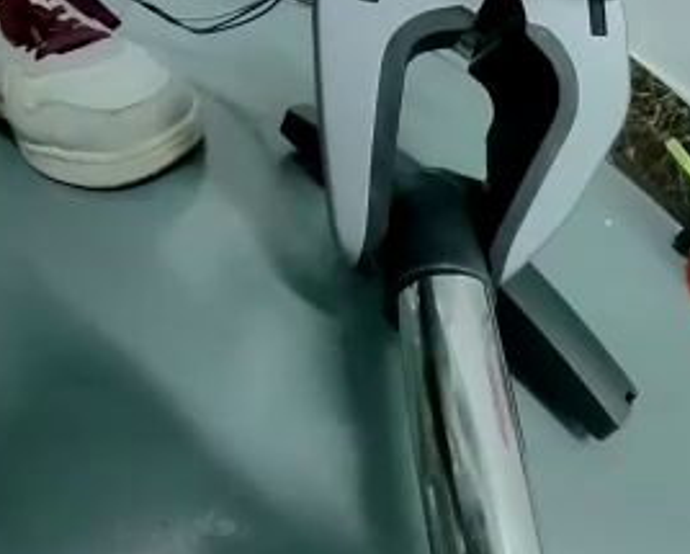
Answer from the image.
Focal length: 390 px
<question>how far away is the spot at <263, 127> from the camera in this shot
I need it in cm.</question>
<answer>Approx. 30.2 centimetres.</answer>
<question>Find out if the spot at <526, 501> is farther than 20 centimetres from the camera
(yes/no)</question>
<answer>No.</answer>
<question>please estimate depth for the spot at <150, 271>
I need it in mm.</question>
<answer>Approx. 215 millimetres.</answer>
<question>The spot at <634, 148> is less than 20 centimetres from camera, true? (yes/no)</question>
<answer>No.</answer>
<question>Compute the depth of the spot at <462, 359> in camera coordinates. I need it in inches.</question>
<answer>Approx. 4.0 inches.</answer>
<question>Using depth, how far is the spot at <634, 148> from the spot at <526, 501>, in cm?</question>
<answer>Approx. 41.0 centimetres.</answer>
